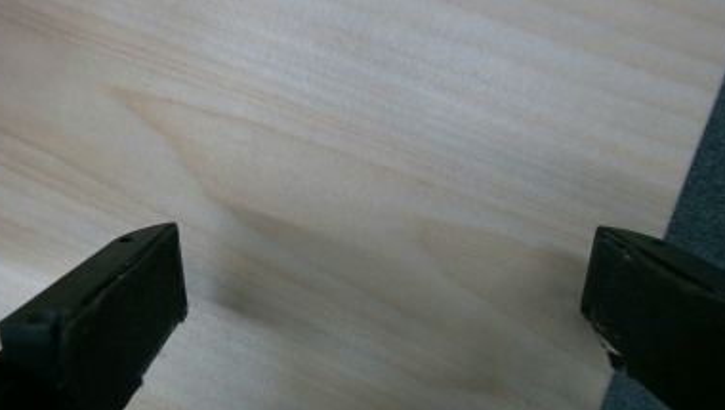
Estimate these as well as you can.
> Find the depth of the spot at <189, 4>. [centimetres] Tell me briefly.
The depth is 10.9 cm.
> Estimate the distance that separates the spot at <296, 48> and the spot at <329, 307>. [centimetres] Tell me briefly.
My estimate is 6.8 cm.
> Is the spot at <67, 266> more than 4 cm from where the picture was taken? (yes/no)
Yes
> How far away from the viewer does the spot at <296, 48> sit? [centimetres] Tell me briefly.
The depth is 10.9 cm.
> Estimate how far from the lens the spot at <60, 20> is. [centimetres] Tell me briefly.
About 11.0 cm from the camera.
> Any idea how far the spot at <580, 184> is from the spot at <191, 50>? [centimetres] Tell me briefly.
Close to 10.7 cm.
